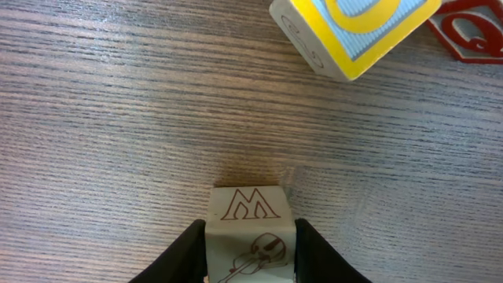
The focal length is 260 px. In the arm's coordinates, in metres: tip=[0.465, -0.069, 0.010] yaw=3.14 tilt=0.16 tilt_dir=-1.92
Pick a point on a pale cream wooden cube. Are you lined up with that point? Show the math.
Pale cream wooden cube: at (250, 231)
Where the gripper would land: (249, 232)
Gap right in the picture ~ -0.001 m
Gap up in the picture ~ 0.009 m
Picture right, in the arm's axes = (cos(yaw), sin(yaw)) = (cos(3.14), sin(3.14)) = (-1.000, 0.002)
Picture up, in the arm's axes = (-sin(yaw), cos(yaw)) = (-0.002, -1.000)
Move = gap right * picture right + gap up * picture up = -0.001 * (-1.000, 0.002) + 0.009 * (-0.002, -1.000) = (0.001, -0.009) m
New position = tip + move = (0.465, -0.069) + (0.001, -0.009) = (0.466, -0.078) m
Length of the move = sqrt(0.001**2 + (-0.009)**2) = 0.009 m
Lined up (within 0.02 m)? 0.009 < 0.02, so yes
